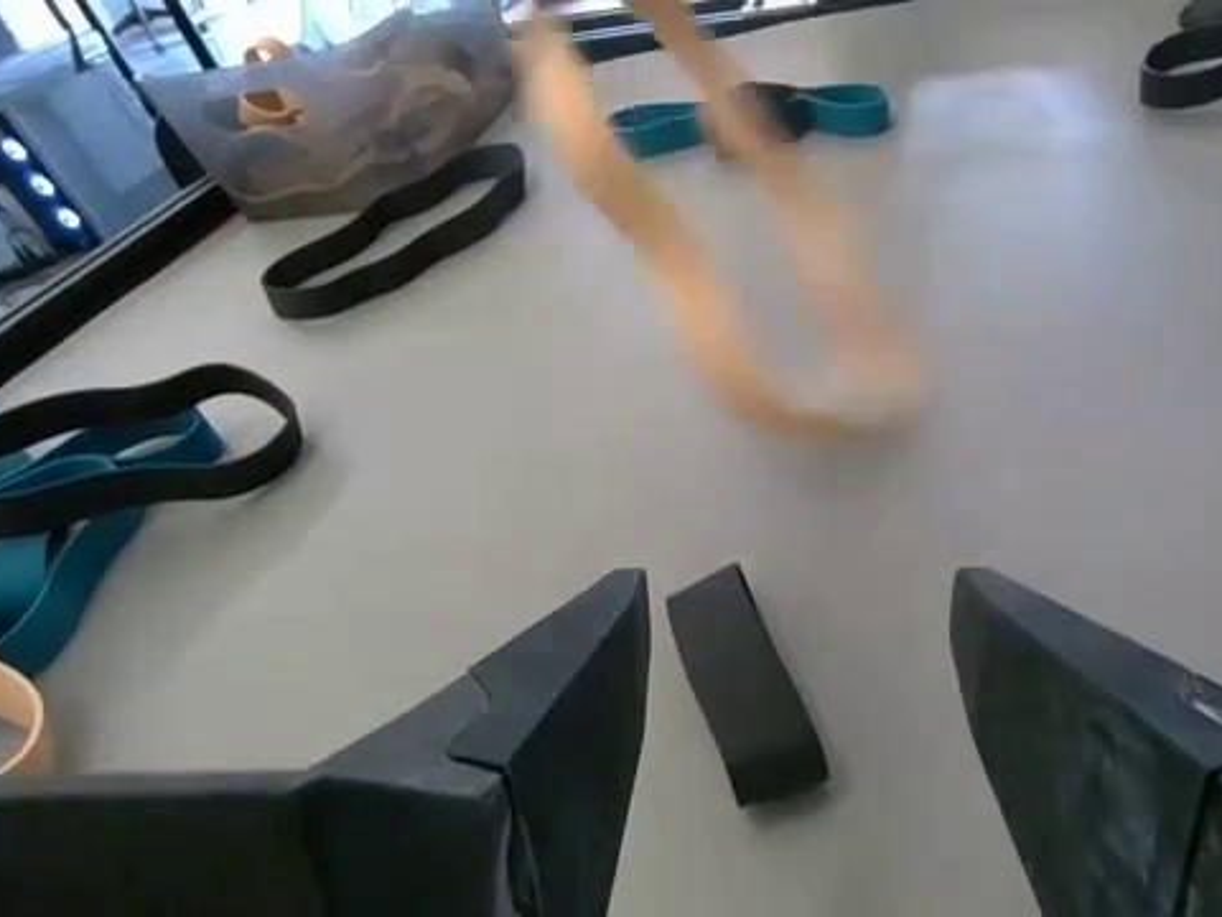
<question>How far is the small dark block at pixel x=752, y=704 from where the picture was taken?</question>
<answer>Roughly 0.17 m.</answer>
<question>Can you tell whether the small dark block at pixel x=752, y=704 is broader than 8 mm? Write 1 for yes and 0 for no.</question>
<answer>1</answer>
